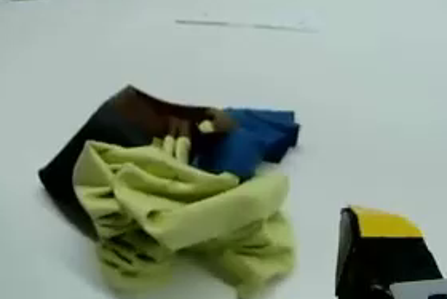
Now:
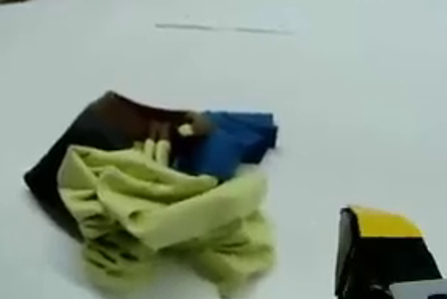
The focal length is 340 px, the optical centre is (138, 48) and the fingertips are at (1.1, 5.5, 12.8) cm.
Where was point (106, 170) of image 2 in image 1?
[124, 167]
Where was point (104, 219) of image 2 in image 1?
[121, 218]
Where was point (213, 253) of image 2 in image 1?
[233, 255]
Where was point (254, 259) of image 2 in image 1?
[275, 262]
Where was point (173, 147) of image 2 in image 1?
[192, 145]
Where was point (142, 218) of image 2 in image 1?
[161, 217]
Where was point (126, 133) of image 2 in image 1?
[145, 129]
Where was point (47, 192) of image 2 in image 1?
[61, 190]
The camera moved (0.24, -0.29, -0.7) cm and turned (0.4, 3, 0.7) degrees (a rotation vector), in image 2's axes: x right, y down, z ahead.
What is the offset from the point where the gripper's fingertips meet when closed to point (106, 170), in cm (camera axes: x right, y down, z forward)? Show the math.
Same point in image 1: (124, 167)
Lens distortion: small
Without the rotation = (124, 167) rotated by (-0.4, -3, -0.7) degrees = (108, 170)
Disparity in x = 108 - 106 = 2 px, too small to triangulate
Estimated depth ≈ 21.5 cm
Right of the camera ≈ -2.1 cm
Down from the camera ≈ 8.1 cm
Offset = (right, down, depth) - fingertips = (-2.1, 8.1, 21.5) - (1.1, 5.5, 12.8) = (-3.2, 2.6, 8.7) cm
Between the fingers? no
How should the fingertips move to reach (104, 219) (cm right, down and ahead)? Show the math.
Same point in image 1: (121, 218)
Lens distortion: too large to triangulate
Estimated depth ≈ 19.5 cm
Right of the camera ≈ -2.1 cm
Down from the camera ≈ 10.8 cm
Offset = (right, down, depth) - fingertips = (-2.1, 10.8, 19.5) - (1.1, 5.5, 12.8) = (-3.2, 5.3, 6.7) cm
Between the fingers? no
